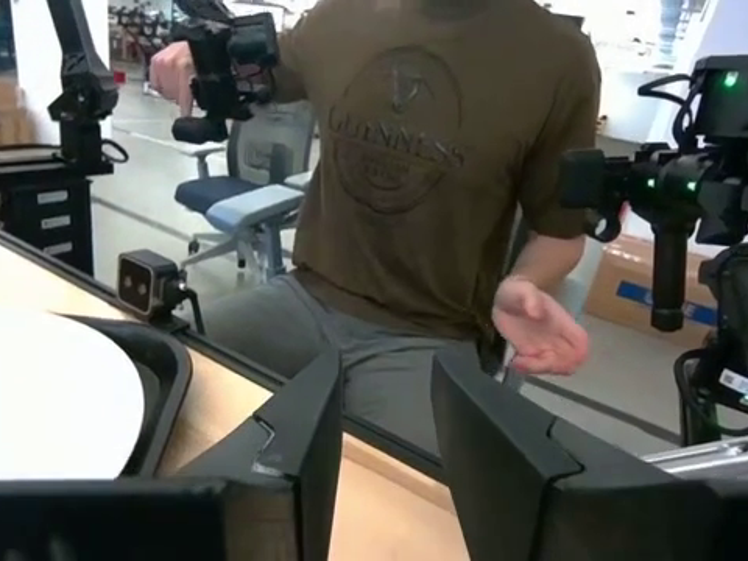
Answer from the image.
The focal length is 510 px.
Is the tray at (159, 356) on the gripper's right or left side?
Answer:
left
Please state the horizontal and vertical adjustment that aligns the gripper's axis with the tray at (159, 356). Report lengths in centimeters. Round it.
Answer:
left by 14 centimeters, down by 12 centimeters
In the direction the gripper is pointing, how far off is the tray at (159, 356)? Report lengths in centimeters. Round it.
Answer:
~23 centimeters
